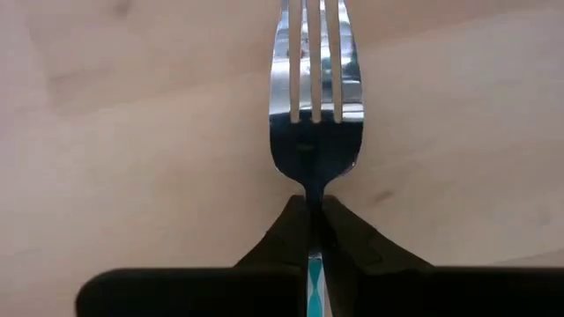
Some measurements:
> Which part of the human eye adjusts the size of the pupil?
The iris adjusts the size of the pupil.
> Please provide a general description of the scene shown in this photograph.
A shiny metal fork is seen from above against a pale, wood-like surface. The dark fingers of a gripper meet around its neck, and a teal-and-white handle is partly visible below them. The background is slightly blurred.
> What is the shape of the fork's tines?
The tines are long, narrow and roughly parallel to one another.
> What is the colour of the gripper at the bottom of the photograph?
Black
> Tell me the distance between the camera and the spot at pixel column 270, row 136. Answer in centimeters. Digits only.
10.0
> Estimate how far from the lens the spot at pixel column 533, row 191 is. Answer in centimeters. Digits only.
11.4
